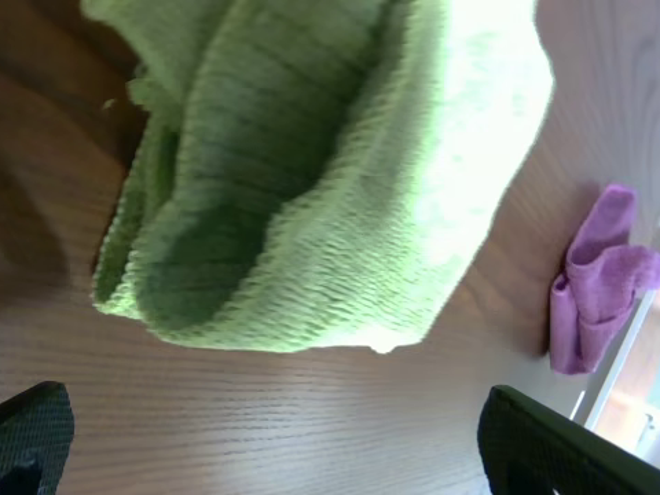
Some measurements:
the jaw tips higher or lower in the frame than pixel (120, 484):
higher
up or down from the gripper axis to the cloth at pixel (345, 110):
up
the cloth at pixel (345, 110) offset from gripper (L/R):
right by 0.7 inches
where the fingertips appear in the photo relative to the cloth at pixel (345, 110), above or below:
below
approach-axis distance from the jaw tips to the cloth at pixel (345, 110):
1.1 inches
